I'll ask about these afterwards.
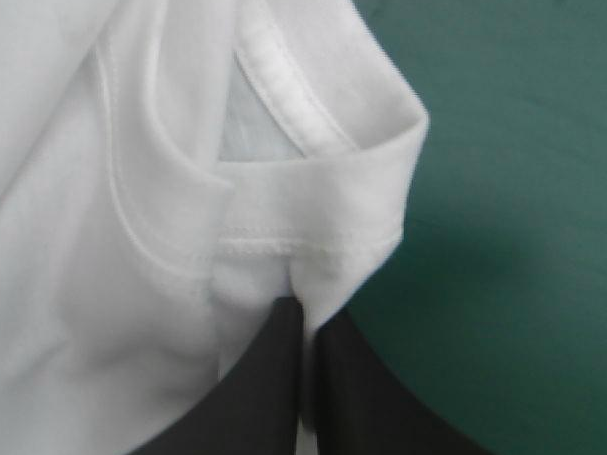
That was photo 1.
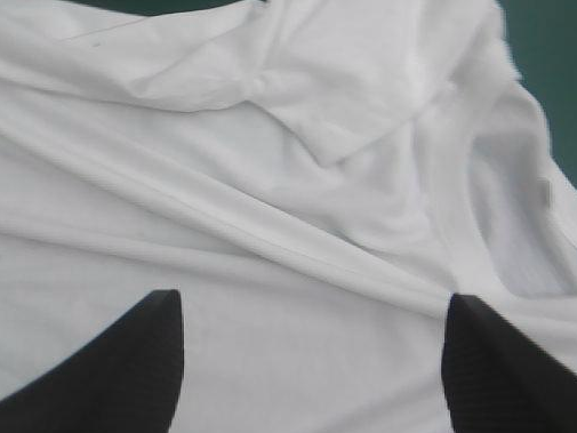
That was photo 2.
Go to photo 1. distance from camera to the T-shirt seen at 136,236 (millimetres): 108
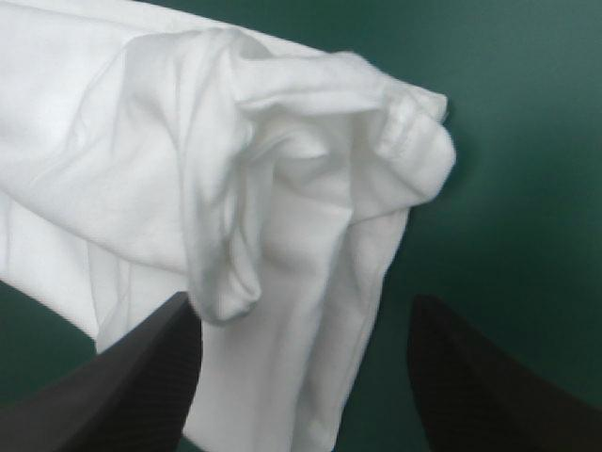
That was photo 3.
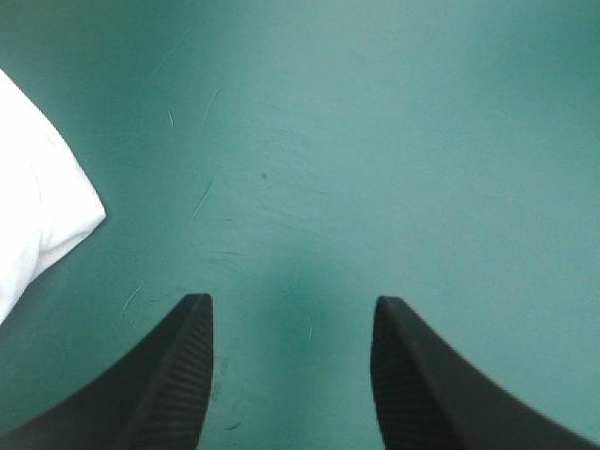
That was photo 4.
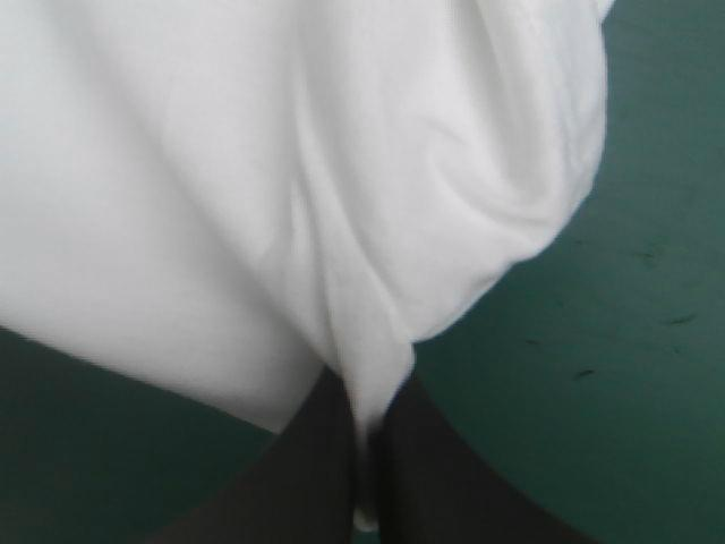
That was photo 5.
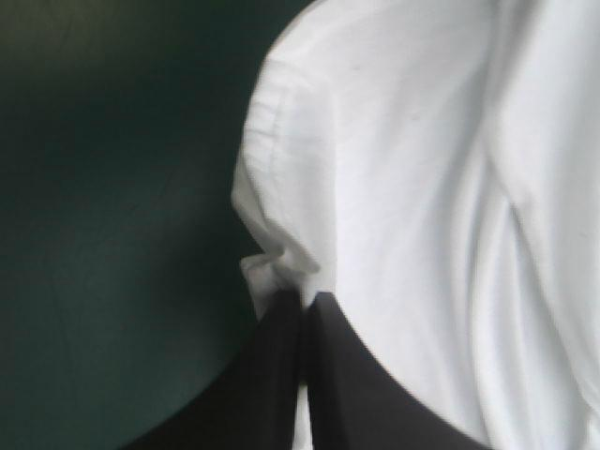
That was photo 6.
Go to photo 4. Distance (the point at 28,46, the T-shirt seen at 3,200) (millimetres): 106
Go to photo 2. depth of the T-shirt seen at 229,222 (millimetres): 336
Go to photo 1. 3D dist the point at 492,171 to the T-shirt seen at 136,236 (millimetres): 77
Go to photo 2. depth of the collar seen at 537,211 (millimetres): 328
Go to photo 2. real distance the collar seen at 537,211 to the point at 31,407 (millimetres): 309
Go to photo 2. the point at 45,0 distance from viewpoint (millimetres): 356
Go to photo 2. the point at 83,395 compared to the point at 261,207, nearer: point at 83,395
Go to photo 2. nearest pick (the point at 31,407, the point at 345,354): point at 31,407
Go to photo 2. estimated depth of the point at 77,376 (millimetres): 86
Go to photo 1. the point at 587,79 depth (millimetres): 96
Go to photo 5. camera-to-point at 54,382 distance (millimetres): 193
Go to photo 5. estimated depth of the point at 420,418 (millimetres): 90
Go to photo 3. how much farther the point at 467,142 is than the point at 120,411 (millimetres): 63
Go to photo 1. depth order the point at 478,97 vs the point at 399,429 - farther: point at 478,97
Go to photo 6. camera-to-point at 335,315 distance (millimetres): 102
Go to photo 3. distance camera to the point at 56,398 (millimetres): 72
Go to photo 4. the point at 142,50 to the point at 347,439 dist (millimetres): 282
